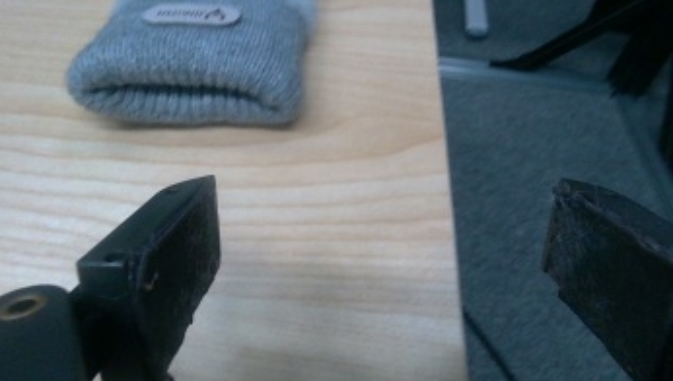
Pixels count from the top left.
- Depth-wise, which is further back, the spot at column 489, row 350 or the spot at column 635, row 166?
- The spot at column 635, row 166
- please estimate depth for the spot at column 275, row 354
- About 117mm
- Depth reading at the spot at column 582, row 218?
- About 82mm
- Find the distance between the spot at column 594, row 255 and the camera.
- About 79mm
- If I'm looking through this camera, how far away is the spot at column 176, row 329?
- About 76mm
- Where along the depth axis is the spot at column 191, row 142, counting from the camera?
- About 170mm
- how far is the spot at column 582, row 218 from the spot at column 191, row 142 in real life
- About 140mm
